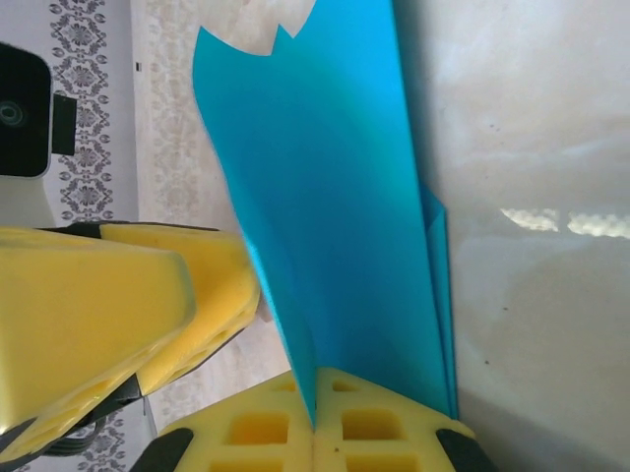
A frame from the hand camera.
- How far off is pixel (x=360, y=382) from whoever took this picture?
Options: 0.02 m | 0.04 m | 0.08 m
- 0.08 m
- Guess how far pixel (x=303, y=39) is from the lens.
Options: 0.27 m | 0.11 m | 0.17 m
- 0.11 m
- how much deeper in the frame is pixel (x=234, y=346) than pixel (x=422, y=135)
Options: 0.06 m | 0.11 m | 0.02 m | 0.03 m
- 0.11 m
- Distance of pixel (x=171, y=330) from the lens?
Options: 0.07 m | 0.02 m | 0.05 m | 0.04 m
- 0.07 m
- What margin of depth does pixel (x=165, y=179) have over pixel (x=83, y=402)?
Options: 0.26 m | 0.43 m
- 0.26 m
